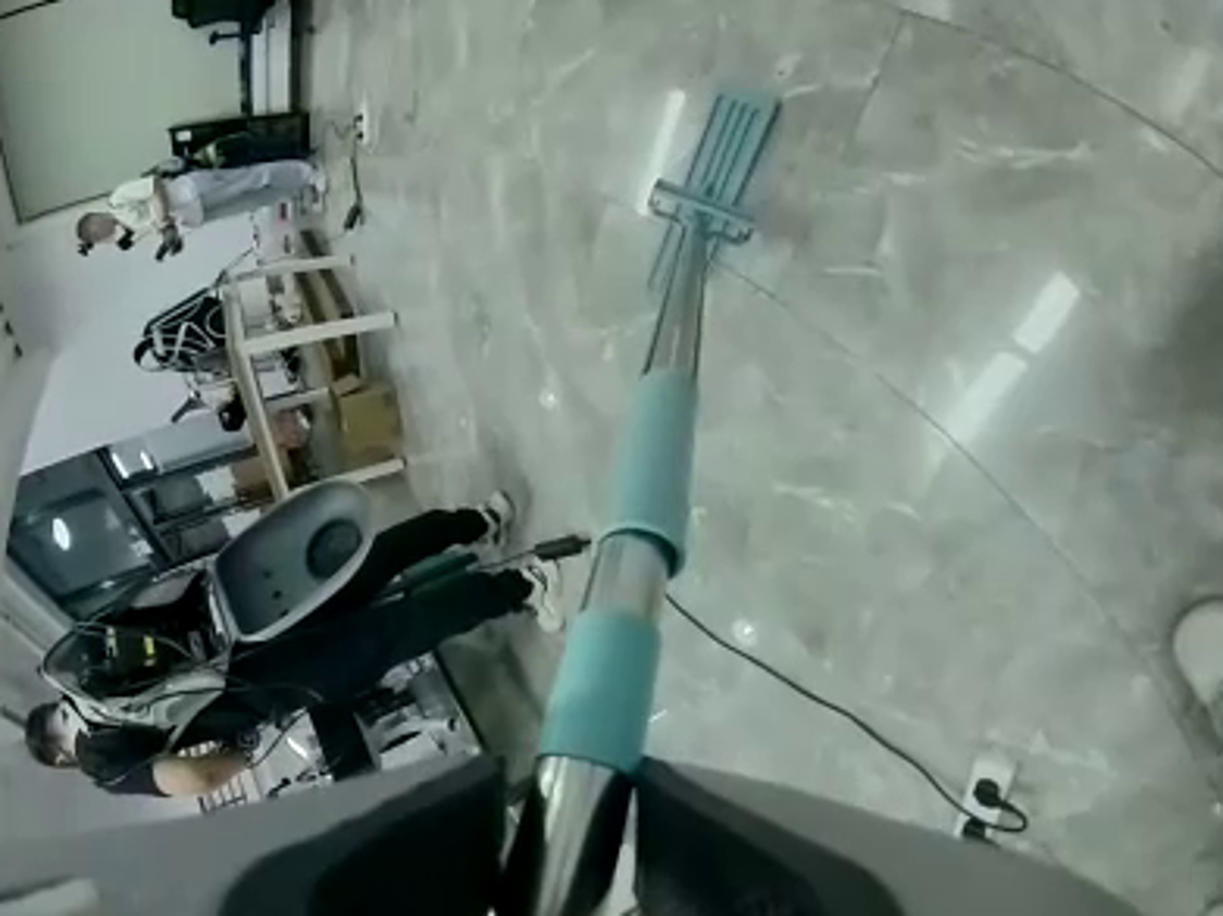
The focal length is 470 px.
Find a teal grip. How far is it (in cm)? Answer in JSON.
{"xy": [598, 717], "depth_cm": 10.7}
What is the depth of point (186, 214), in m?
2.173
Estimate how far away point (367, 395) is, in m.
2.323
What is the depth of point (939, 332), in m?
0.419
